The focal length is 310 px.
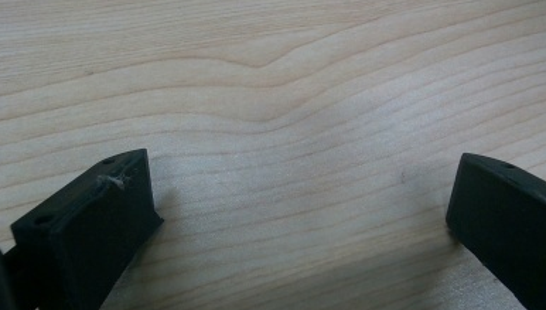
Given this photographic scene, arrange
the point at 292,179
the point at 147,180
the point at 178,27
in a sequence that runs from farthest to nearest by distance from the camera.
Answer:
the point at 178,27 → the point at 292,179 → the point at 147,180

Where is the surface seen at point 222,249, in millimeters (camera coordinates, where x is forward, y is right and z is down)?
(92, -15, 28)

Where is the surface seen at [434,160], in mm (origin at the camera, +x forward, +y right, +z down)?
(105, 56, 2)

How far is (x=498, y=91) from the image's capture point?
11.8 cm

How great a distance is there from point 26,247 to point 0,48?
115 mm

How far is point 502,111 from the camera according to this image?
0.374 ft

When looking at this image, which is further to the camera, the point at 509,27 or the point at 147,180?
the point at 509,27

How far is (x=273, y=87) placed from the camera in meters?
0.12

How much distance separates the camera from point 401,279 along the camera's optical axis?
0.293 ft

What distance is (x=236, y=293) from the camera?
0.09m

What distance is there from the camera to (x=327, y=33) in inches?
5.08

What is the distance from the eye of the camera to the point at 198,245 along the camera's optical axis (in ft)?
0.30

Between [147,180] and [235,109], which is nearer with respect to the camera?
[147,180]

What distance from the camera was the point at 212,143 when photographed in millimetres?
107

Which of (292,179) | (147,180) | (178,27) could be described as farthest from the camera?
(178,27)

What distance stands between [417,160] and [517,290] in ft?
0.16

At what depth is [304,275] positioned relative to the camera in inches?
3.52

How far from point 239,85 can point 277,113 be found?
0.76 inches

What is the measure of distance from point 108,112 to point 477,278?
0.13m

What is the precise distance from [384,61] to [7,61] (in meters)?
0.15

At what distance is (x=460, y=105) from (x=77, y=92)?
0.475ft

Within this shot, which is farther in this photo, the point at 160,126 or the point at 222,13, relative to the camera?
the point at 222,13

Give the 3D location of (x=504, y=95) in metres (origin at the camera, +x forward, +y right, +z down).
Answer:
(0.117, 0.089, -0.023)
